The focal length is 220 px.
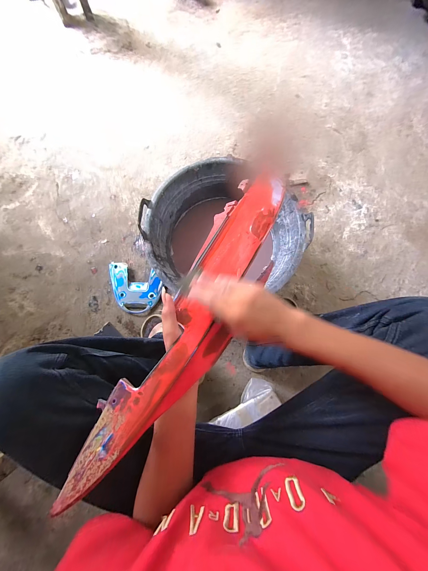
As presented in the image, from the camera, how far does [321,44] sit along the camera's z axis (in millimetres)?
1098

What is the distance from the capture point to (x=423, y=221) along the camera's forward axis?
2.779ft

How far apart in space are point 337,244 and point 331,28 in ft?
3.996

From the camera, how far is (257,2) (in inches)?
45.86

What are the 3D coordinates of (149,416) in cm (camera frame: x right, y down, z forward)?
(-8.3, 16.9, 28.1)

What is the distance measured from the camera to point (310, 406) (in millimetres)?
384

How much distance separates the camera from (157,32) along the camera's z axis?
1129mm

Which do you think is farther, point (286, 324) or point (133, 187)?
point (133, 187)

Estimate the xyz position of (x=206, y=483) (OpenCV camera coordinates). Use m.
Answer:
(-0.012, 0.295, 0.323)

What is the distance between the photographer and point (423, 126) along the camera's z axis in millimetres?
976

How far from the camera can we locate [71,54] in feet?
3.392

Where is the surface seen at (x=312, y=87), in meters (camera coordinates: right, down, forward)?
(0.467, -0.941, 1.034)

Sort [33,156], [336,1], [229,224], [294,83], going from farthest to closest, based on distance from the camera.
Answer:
[336,1]
[294,83]
[33,156]
[229,224]

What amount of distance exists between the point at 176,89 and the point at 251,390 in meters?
1.324

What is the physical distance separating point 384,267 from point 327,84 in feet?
3.032

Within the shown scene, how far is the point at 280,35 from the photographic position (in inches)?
43.05

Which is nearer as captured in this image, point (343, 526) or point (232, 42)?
point (343, 526)

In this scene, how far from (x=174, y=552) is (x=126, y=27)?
72.70 inches

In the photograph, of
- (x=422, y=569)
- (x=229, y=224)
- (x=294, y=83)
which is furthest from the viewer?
(x=294, y=83)

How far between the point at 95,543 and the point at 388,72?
1836 mm

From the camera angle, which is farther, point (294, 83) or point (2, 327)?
point (294, 83)

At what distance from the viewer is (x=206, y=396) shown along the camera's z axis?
27.38 inches

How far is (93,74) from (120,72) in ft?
0.405
